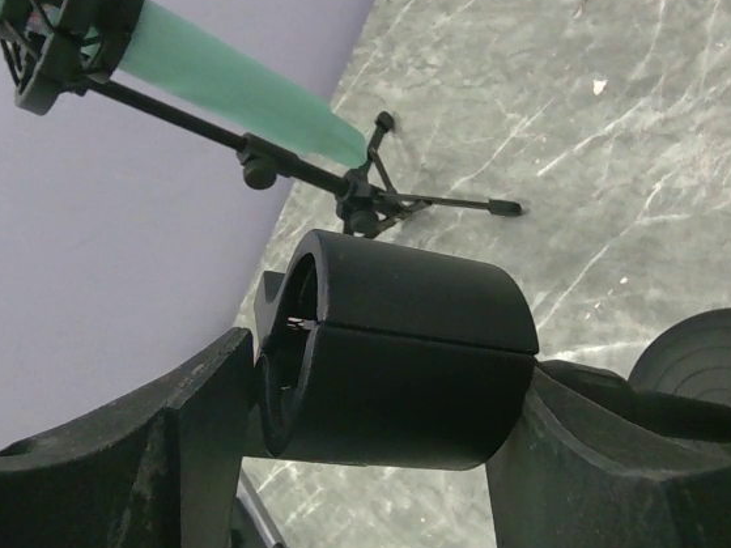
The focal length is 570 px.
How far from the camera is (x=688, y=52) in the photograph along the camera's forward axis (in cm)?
32.5

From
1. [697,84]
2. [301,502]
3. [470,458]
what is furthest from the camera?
[301,502]

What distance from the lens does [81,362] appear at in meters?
0.637

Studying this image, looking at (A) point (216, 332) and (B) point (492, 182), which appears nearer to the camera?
(B) point (492, 182)

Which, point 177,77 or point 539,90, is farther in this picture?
point 539,90

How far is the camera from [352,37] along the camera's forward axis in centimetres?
65.7

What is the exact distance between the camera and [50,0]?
8.24 inches

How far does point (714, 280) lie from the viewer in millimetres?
285

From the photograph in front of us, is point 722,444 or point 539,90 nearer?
point 722,444

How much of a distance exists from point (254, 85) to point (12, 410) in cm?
52.5

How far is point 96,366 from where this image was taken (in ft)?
2.127

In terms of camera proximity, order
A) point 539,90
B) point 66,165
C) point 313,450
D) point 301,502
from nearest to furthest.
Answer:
1. point 313,450
2. point 539,90
3. point 301,502
4. point 66,165

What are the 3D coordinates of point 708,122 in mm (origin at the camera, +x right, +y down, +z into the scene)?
(192, -85, 307)

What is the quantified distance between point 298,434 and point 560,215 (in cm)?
30.5

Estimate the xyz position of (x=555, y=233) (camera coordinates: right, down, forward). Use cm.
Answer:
(12.4, -2.7, 36.5)

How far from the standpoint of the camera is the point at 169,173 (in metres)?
0.610

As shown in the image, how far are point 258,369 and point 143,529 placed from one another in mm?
66

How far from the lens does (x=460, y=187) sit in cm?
44.0

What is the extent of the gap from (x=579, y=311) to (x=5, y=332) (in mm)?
553

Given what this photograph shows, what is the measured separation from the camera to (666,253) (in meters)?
0.307

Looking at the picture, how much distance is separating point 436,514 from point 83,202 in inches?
17.74

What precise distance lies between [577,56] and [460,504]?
0.372 meters

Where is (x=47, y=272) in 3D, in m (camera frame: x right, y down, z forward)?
(-0.321, -0.001, 0.585)
